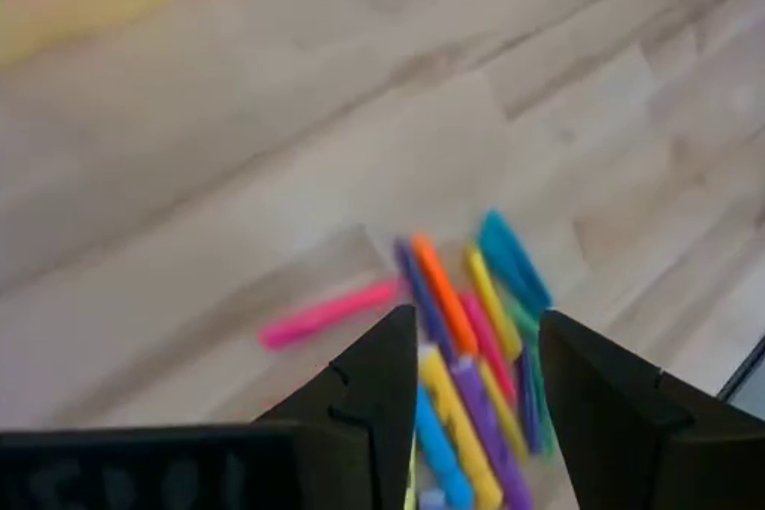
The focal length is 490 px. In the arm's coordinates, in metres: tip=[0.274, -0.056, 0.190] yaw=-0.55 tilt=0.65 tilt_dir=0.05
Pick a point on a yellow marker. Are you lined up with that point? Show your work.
Yellow marker: pixel (511, 344)
Where the gripper would land, going straight down: (282, 280)
Error right in the picture ≈ 0.147 m
Error up in the picture ≈ -0.048 m
Picture right, in the arm's axes = (cos(yaw), sin(yaw)) = (cos(-0.55), sin(-0.55)) = (0.853, -0.523)
Picture up, in the arm's axes = (-sin(yaw), cos(yaw)) = (0.523, 0.853)
Move = error right × picture right + error up × picture up = 0.147 × (0.853, -0.523) + (-0.048) × (0.523, 0.853) = (0.100, -0.118) m
Goal = tip + move = (0.274, -0.056) + (0.100, -0.118) = (0.374, -0.174) m
Distance to move = √(0.100² + (-0.118)²) = 0.155 m
Lined up (within 0.02 m)? 0.155 ≥ 0.02, so no
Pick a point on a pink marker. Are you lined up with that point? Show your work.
Pink marker: pixel (305, 323)
Where the gripper would land, going straight down: (282, 280)
Error right in the picture ≈ 0.011 m
Error up in the picture ≈ -0.024 m
Picture right, in the arm's axes = (cos(yaw), sin(yaw)) = (cos(-0.55), sin(-0.55)) = (0.853, -0.523)
Picture up, in the arm's axes = (-sin(yaw), cos(yaw)) = (0.523, 0.853)
Move = error right × picture right + error up × picture up = 0.011 × (0.853, -0.523) + (-0.024) × (0.523, 0.853) = (-0.003, -0.026) m
Goal = tip + move = (0.274, -0.056) + (-0.003, -0.026) = (0.271, -0.082) m
Distance to move = √((-0.003)² + (-0.026)²) = 0.026 m
Lined up (within 0.02 m)? 0.026 ≥ 0.02, so no
